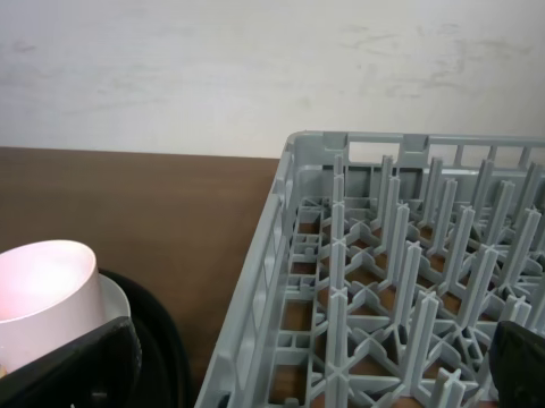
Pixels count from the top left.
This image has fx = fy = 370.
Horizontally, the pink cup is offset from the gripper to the left.
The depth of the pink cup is 25.8 cm.
